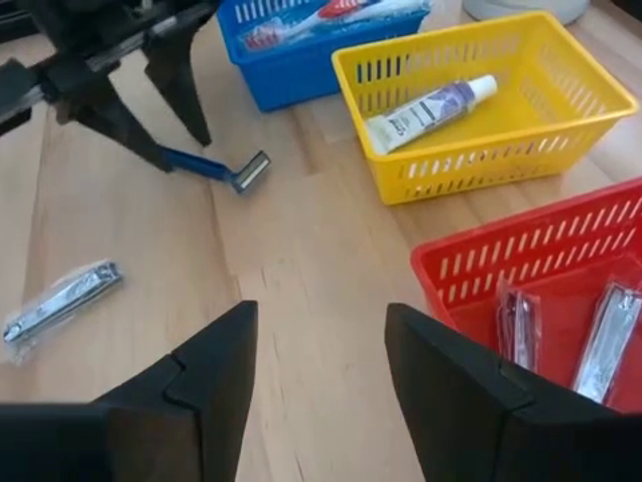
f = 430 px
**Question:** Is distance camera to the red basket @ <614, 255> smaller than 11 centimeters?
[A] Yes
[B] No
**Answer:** B

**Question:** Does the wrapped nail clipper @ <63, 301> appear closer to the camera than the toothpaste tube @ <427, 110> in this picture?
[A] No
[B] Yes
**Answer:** B

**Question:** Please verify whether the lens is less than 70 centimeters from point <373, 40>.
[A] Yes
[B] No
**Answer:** A

